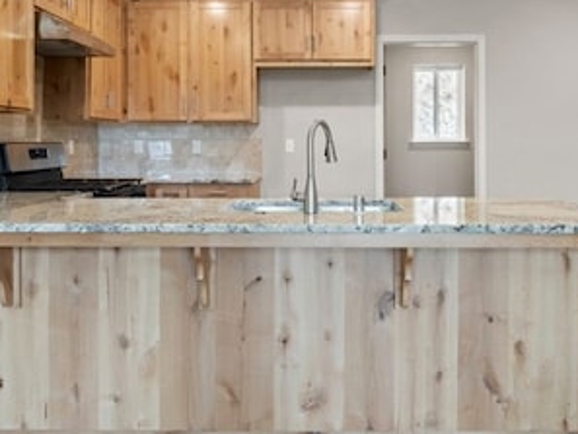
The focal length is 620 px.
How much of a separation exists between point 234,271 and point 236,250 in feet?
0.28

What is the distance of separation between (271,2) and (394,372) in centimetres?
329

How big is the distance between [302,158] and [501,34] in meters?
1.97

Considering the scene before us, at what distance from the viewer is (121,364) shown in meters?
2.54

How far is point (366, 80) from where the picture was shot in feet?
16.9

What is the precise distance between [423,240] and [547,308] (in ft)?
2.12

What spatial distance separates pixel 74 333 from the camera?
8.30 feet

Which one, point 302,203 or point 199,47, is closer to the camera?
point 302,203

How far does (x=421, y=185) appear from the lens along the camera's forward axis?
7152mm

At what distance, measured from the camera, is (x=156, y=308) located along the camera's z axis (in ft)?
8.21

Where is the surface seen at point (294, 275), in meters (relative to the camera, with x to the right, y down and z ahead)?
(0.03, 0.22, 2.47)

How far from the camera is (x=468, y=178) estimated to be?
711 cm

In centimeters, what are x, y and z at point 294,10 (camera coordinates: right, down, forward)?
(5, -163, 477)

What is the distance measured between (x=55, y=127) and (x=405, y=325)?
323 centimetres

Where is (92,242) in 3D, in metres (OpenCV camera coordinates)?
(-0.68, 0.08, 2.24)

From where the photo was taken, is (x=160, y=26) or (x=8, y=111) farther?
(x=160, y=26)

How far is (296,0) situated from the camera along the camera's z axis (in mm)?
4762

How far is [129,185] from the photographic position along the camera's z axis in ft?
14.3

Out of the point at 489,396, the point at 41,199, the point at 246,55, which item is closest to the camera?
the point at 489,396

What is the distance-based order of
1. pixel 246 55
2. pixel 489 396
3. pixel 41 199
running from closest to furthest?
pixel 489 396
pixel 41 199
pixel 246 55

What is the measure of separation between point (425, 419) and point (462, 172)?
5026mm

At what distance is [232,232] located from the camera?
2.18 metres

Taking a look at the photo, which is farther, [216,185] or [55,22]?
[216,185]
